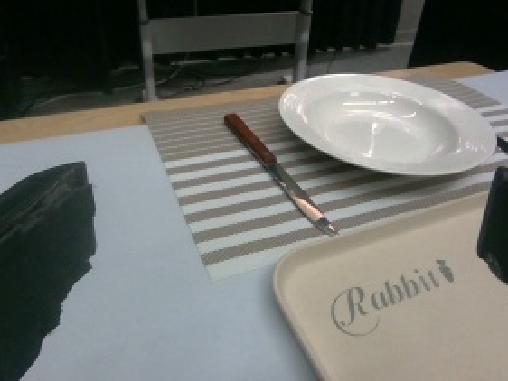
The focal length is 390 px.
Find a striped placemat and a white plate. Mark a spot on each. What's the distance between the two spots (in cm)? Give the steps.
Striped placemat: at (248, 224), depth ≈ 30.9 cm
White plate: at (378, 121), depth ≈ 44.7 cm
Offset in the image plane ≈ 17.6 cm
Depth offset = 44.7 - 30.9 = 13.8 cm
Distance = √(offset in the image plane² + depth offset²) = √(17.6² + 13.8²) = 22.4 cm
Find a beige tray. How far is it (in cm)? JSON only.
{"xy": [442, 329], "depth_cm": 23.6}
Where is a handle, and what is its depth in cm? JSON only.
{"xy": [234, 123], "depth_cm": 42.4}
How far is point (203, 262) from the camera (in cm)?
27.6
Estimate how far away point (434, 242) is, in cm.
29.7
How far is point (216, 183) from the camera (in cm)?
35.1
